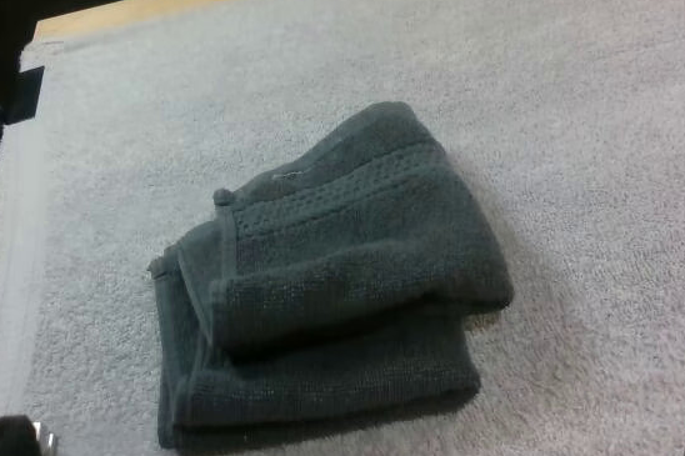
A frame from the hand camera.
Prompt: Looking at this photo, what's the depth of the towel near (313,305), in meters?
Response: 0.339 m

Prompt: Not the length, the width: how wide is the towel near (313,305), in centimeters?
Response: 16.8 cm

